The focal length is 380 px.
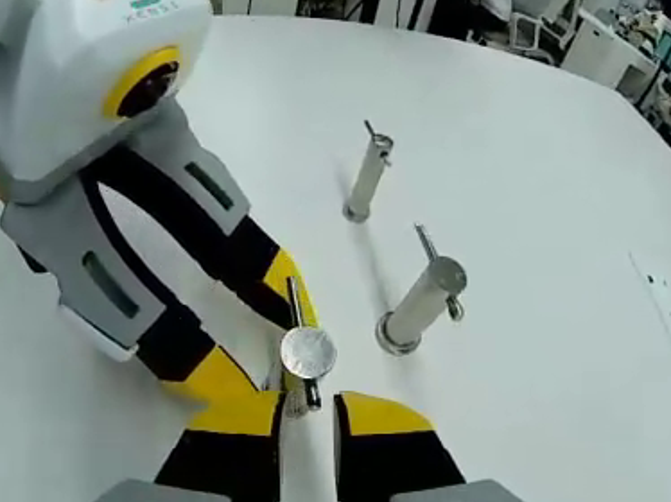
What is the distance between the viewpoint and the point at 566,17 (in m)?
2.332

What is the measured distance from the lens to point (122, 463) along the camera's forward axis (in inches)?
5.28

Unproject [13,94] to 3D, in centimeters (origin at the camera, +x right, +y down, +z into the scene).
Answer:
(-7.5, -3.6, 5.9)

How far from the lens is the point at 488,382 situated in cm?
20.2

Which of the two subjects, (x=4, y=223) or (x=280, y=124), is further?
(x=280, y=124)

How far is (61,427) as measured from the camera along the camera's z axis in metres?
0.133

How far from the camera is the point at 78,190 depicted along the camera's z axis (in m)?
0.102

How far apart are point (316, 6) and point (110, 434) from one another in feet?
8.021

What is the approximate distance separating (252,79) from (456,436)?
1.111 ft

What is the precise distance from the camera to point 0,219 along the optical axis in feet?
0.273

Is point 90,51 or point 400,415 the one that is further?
point 400,415

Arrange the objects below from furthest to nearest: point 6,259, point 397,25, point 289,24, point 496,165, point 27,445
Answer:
point 397,25
point 289,24
point 496,165
point 6,259
point 27,445

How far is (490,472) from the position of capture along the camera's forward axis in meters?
0.169

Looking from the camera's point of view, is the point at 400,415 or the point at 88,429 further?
the point at 88,429

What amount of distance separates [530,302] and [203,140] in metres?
0.269

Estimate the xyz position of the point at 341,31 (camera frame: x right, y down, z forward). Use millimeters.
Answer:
(16, -297, 456)

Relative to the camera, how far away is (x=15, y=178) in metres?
0.073

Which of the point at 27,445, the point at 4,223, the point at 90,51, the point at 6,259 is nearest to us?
the point at 90,51

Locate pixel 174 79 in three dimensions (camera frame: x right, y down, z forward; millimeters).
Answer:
(-46, -50, 96)

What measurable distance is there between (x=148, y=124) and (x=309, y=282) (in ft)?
0.409

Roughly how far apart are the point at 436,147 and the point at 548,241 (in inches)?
5.09

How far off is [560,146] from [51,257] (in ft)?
1.652

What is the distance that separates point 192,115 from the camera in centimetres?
28.4
